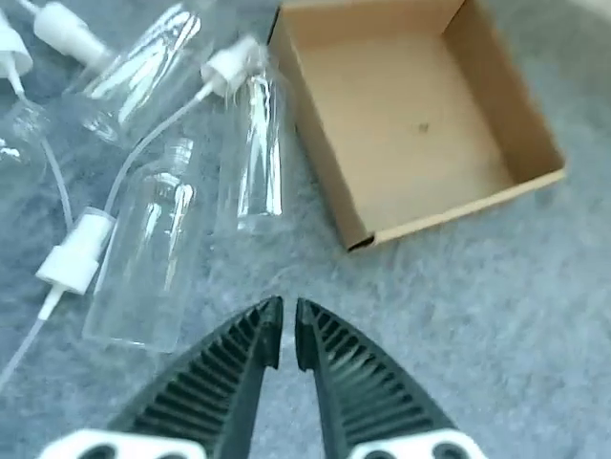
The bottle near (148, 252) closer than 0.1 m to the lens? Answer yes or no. No
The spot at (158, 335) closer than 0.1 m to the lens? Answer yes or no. No
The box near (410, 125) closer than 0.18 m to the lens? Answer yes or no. No
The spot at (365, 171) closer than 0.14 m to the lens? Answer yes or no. No
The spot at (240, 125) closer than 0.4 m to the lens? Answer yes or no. Yes
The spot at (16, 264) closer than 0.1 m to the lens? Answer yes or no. No
